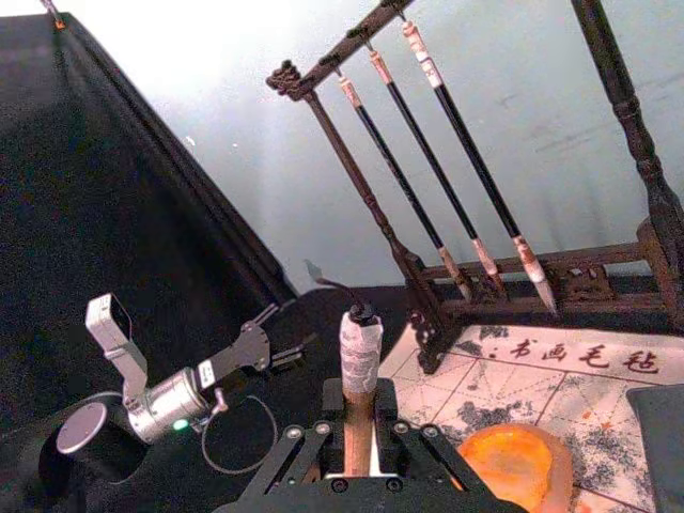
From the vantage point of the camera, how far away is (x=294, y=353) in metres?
0.469

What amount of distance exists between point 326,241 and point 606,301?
1.855 feet

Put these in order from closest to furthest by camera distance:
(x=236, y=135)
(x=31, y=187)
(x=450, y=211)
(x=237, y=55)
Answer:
1. (x=450, y=211)
2. (x=237, y=55)
3. (x=236, y=135)
4. (x=31, y=187)

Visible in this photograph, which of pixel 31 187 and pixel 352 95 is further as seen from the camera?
pixel 31 187

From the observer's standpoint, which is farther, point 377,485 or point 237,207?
point 237,207

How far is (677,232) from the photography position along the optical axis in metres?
0.266

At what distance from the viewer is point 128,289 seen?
36.62 inches

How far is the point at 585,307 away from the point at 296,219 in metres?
0.605

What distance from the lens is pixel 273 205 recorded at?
0.895m

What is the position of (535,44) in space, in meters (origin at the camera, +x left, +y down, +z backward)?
(-0.171, -0.185, -0.363)

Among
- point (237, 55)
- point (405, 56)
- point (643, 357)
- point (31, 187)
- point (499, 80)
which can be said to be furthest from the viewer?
point (31, 187)

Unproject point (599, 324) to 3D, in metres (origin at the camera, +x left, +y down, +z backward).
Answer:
(-0.244, 0.063, -0.392)

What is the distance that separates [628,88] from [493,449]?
26.6 centimetres

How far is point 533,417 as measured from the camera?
35.2 cm

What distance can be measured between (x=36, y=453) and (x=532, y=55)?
642 mm

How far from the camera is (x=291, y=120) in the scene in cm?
67.2

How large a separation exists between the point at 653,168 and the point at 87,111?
1048mm

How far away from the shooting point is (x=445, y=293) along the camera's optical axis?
23.14 inches

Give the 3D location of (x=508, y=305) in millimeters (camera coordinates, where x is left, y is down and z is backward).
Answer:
(-162, 46, -402)

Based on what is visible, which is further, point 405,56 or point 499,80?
point 405,56

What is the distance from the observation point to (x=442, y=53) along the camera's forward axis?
0.427m

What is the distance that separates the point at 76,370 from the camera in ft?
2.845

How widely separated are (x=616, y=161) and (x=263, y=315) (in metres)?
0.415
